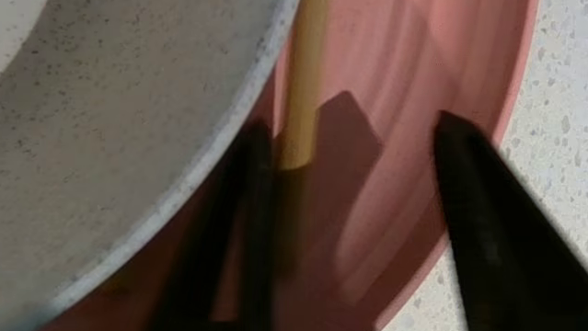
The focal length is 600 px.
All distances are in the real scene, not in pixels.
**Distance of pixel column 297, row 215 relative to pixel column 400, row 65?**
4.4 centimetres

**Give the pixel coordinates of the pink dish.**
column 433, row 13

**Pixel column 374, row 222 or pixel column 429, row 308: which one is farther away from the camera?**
pixel column 429, row 308

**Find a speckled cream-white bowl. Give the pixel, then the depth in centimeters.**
column 30, row 106, 9.8 centimetres

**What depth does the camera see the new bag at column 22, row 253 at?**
not found

